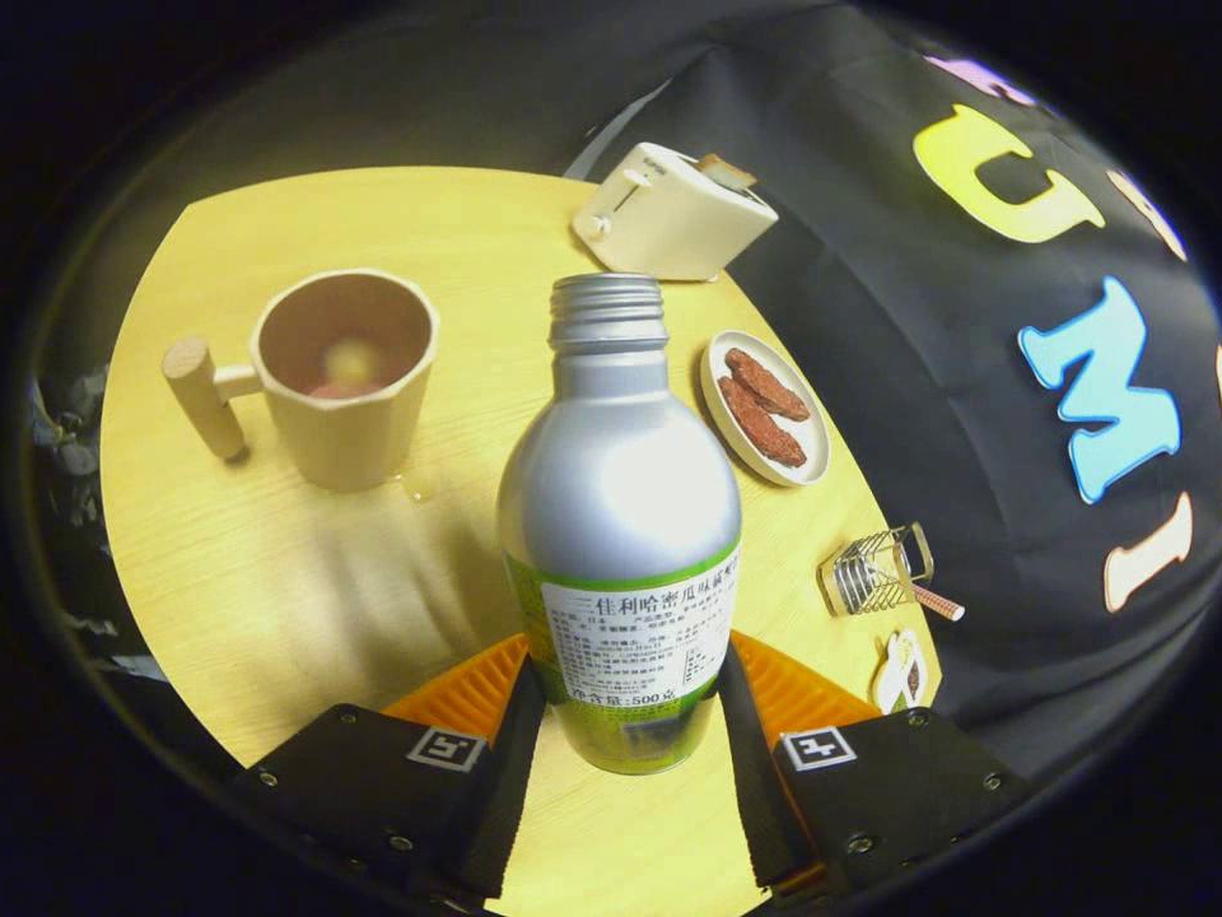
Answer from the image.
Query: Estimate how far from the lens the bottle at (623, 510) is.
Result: 8.0 cm
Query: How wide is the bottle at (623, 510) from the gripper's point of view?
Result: 5.5 cm
